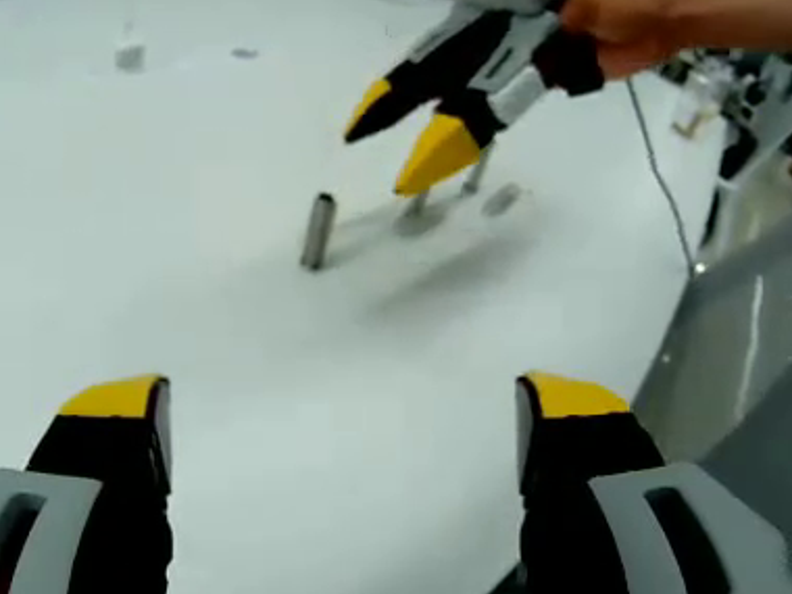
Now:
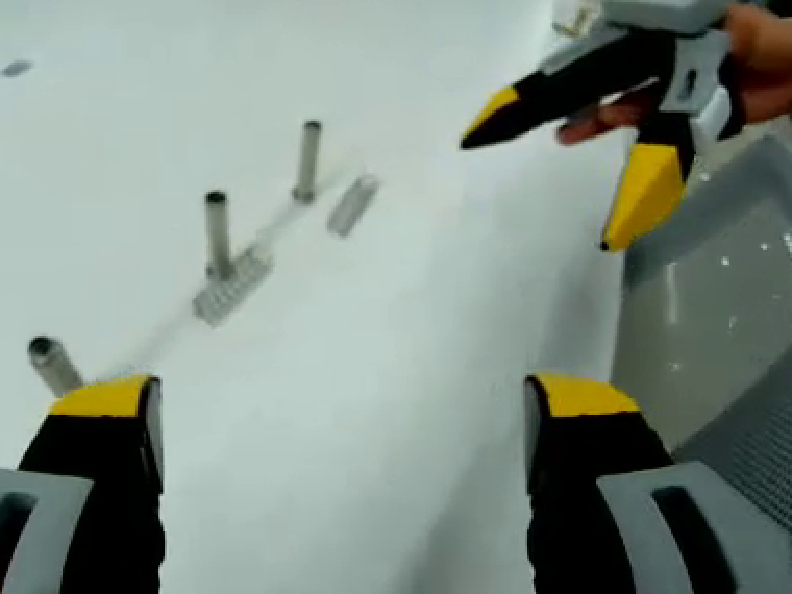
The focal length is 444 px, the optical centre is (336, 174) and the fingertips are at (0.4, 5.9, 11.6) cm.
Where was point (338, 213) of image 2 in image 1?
[491, 203]
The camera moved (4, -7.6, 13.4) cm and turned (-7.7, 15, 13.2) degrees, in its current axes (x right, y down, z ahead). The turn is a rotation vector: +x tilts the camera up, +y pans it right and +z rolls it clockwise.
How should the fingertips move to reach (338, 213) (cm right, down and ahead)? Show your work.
Match in image 1: (491, 203)
Lens distortion: small
Corrected for the turn = (491, 203) rotated by (7.7, -15, -13.2) degrees = (366, 122)
Parallax in y = 122 − 213 = -91 px
Pixels from centre = 122 − 174 = -52 px
Depth = (focal length × move down − pixels from centre × move ahead) ÷ parallax = (444 × (-7.6) − (-52) × 13.4) ÷ (-91) = (-3374.4 − (-696.8)) ÷ (-91) = -2677.6 ÷ (-91) = 29.4 cm
Right of the camera = (x − centre x) × depth ÷ focal length = (338 − 336) × 29.4 ÷ 444 = 0.1 cm
Down from the camera = (y − centre y) × depth ÷ focal length = (213 − 174) × 29.4 ÷ 444 = 2.6 cm
From the fingertips = (right, down, depth) − fingertips = (0.1, 2.6, 29.4) − (0.4, 5.9, 11.6) = (-0.3, -3.3, 17.8) cm
Between the fingers? no
